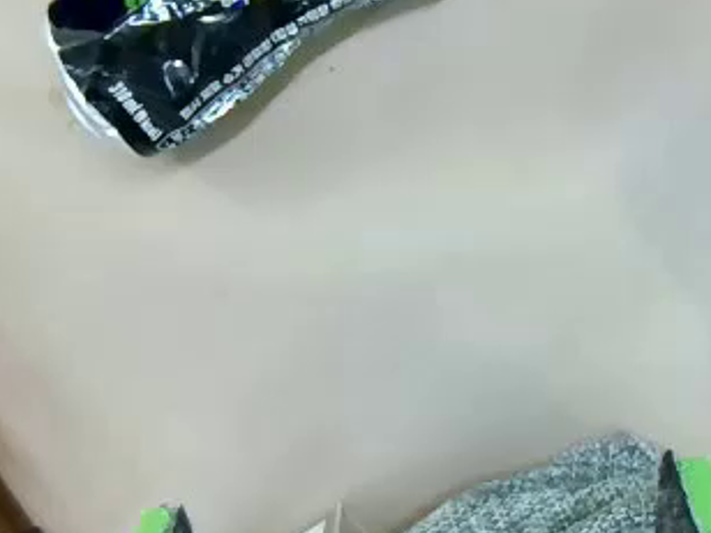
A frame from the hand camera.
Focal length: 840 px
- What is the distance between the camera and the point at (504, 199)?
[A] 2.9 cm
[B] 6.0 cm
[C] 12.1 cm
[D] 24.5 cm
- [D] 24.5 cm
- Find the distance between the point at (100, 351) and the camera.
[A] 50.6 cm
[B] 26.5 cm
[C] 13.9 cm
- [B] 26.5 cm
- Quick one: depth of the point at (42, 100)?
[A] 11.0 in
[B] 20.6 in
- [A] 11.0 in
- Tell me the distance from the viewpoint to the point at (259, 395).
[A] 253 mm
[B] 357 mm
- [A] 253 mm
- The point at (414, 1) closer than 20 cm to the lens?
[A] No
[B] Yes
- [A] No
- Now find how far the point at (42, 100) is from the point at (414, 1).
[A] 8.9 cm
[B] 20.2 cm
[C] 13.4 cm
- [C] 13.4 cm
